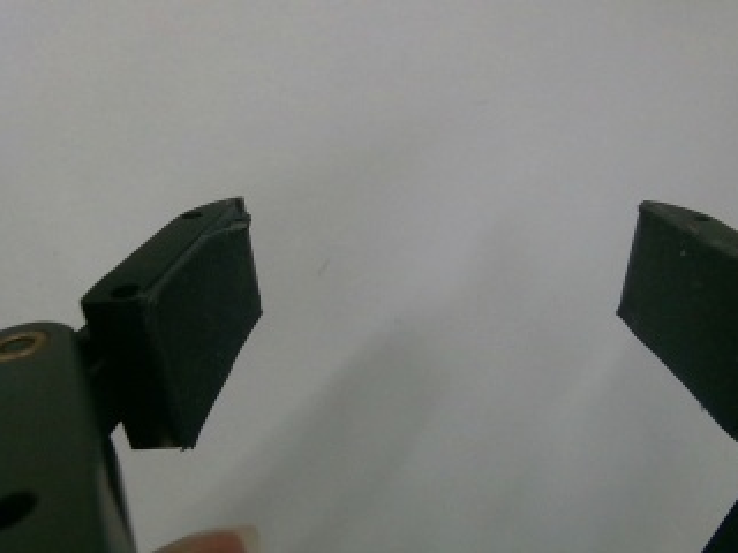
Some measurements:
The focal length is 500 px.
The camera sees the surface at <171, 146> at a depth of 18.5 cm.
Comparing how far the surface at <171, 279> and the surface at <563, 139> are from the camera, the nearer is the surface at <171, 279>.
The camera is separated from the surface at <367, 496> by 13.3 cm.
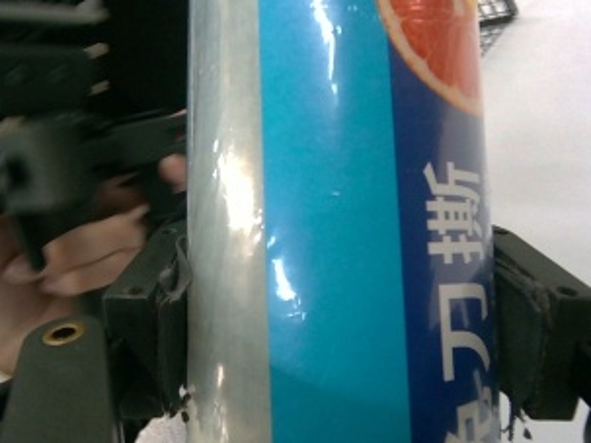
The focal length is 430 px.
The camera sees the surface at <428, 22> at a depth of 6.9 cm.
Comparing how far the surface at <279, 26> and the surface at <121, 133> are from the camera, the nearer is the surface at <279, 26>.
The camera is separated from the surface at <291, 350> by 6.3 cm.
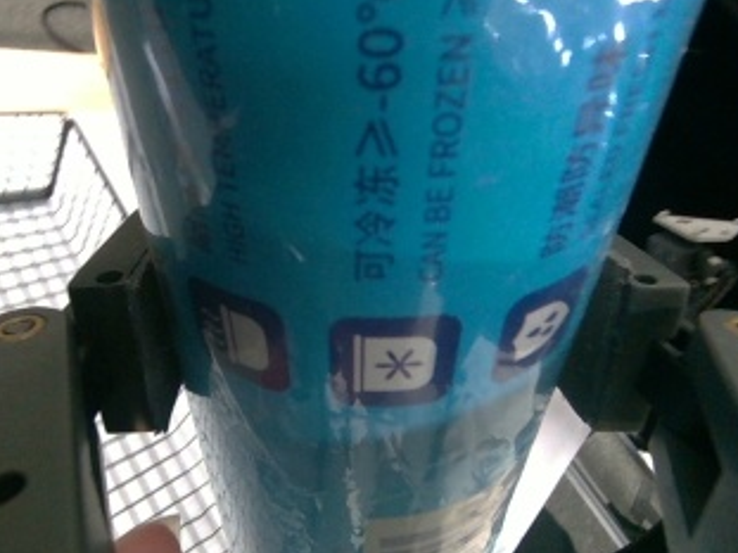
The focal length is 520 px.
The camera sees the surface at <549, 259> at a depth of 6.3 cm.
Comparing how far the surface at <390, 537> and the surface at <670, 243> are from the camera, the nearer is the surface at <390, 537>.
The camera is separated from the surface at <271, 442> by 7.7 cm.
